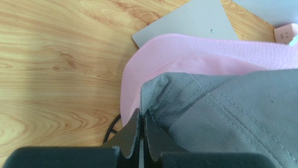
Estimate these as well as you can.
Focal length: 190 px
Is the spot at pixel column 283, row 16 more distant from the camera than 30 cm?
Yes
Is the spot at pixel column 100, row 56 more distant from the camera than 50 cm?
No
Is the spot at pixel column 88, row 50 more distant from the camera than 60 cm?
No
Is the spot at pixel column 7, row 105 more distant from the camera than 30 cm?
No
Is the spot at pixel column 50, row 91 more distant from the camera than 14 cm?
Yes
